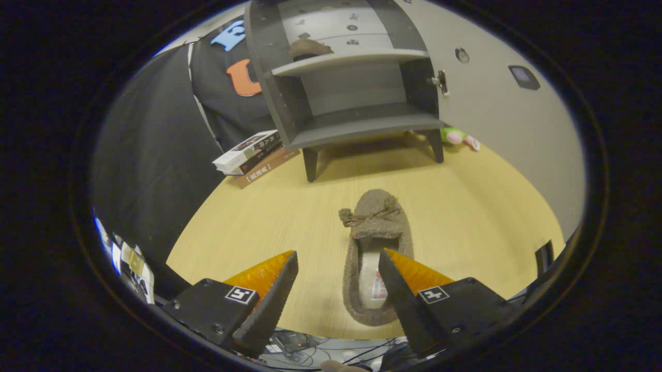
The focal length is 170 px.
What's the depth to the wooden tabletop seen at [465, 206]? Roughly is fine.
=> approx. 25 centimetres
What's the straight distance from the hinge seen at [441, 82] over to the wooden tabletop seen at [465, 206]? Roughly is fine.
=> approx. 30 centimetres
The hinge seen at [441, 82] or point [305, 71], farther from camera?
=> point [305, 71]
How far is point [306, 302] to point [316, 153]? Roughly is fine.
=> approx. 40 centimetres
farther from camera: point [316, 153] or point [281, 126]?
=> point [316, 153]
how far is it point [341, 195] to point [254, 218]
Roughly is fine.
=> approx. 23 centimetres
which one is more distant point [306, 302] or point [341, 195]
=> point [341, 195]
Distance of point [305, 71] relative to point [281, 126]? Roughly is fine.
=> approx. 22 centimetres
